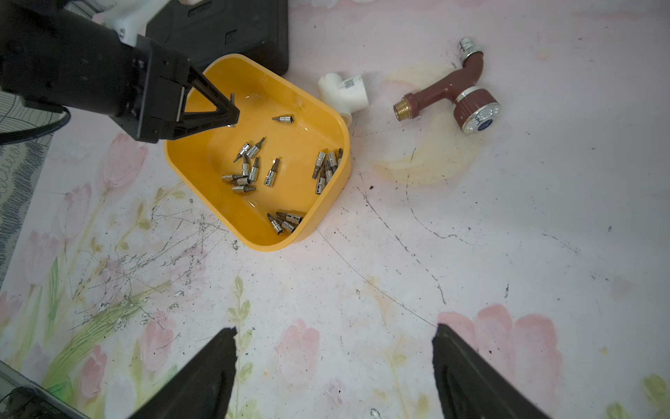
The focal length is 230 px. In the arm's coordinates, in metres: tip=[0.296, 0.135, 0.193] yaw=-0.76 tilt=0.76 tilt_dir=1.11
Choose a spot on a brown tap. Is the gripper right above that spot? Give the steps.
Brown tap: pixel (478, 108)
Where the gripper would land: (376, 296)
Gap right in the picture ~ 0.111 m
Gap up in the picture ~ 0.170 m
Picture right, in the arm's axes = (cos(yaw), sin(yaw)) = (cos(-0.76), sin(-0.76)) = (0.725, -0.689)
Picture up, in the arm's axes = (-sin(yaw), cos(yaw)) = (0.689, 0.725)
Move = gap right * picture right + gap up * picture up = 0.111 * (0.725, -0.689) + 0.170 * (0.689, 0.725) = (0.198, 0.047) m
Target = tip + move = (0.296, 0.135) + (0.198, 0.047) = (0.494, 0.182) m
Length of the move = sqrt(0.198**2 + 0.047**2) = 0.204 m
Lined up (within 0.02 m)? 0.204 >= 0.02, so no
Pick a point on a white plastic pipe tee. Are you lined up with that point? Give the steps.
White plastic pipe tee: pixel (343, 95)
Where the gripper would land: (376, 296)
Gap right in the picture ~ -0.026 m
Gap up in the picture ~ 0.215 m
Picture right, in the arm's axes = (cos(yaw), sin(yaw)) = (cos(-0.76), sin(-0.76)) = (0.725, -0.689)
Picture up, in the arm's axes = (-sin(yaw), cos(yaw)) = (0.689, 0.725)
Move = gap right * picture right + gap up * picture up = -0.026 * (0.725, -0.689) + 0.215 * (0.689, 0.725) = (0.129, 0.174) m
Target = tip + move = (0.296, 0.135) + (0.129, 0.174) = (0.425, 0.309) m
Length of the move = sqrt(0.129**2 + 0.174**2) = 0.217 m
Lined up (within 0.02 m)? 0.217 >= 0.02, so no
